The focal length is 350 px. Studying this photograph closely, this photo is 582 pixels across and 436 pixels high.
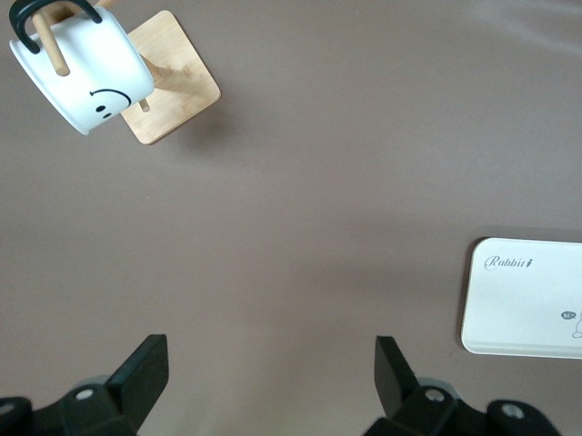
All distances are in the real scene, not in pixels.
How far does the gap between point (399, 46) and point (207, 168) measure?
15.06 inches

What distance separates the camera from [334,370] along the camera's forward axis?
66.5 centimetres

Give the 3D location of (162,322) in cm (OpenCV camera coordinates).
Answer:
(-24.2, 18.5, 64.6)

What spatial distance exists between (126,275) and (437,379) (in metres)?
0.613

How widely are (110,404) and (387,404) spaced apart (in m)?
0.094

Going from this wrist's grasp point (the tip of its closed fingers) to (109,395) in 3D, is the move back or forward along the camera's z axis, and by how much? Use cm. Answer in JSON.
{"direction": "back", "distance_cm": 6.0}

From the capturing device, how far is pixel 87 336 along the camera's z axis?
2.124 ft

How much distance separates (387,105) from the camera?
59.7 cm

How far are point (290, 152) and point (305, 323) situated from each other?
313mm

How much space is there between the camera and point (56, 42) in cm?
27.3

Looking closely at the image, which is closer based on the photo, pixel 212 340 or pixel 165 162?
pixel 165 162

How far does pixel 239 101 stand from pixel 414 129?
30.2cm

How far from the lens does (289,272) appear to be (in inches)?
25.05

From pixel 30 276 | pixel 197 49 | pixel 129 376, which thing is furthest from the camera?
pixel 30 276

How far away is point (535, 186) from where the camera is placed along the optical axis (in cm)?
62.0

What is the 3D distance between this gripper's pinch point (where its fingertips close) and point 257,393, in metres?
0.574

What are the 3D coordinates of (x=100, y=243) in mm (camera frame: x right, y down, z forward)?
(-344, 39, 624)

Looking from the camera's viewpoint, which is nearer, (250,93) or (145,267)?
(250,93)

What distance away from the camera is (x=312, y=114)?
0.598m

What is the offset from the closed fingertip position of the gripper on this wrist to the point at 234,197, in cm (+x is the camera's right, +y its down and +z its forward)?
(-9.4, -10.5, 45.1)

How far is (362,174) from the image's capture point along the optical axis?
0.613 m

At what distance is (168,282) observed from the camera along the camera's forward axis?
25.02 inches

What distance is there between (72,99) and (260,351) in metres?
0.513

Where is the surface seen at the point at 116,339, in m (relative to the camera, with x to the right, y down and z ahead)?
(-0.329, 0.218, 0.649)

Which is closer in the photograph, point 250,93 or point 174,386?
point 250,93

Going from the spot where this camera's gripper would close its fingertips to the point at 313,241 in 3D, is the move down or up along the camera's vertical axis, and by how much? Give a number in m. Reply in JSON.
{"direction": "up", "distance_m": 0.028}

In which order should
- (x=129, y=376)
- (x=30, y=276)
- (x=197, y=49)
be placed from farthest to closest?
1. (x=30, y=276)
2. (x=197, y=49)
3. (x=129, y=376)
